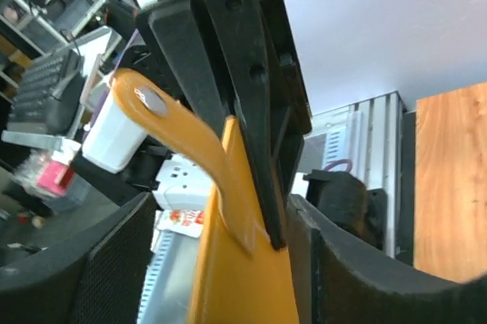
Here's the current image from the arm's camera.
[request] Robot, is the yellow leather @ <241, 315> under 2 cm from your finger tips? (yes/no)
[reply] no
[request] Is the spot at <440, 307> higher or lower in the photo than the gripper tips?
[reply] lower
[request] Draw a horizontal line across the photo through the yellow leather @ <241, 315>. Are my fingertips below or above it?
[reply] above
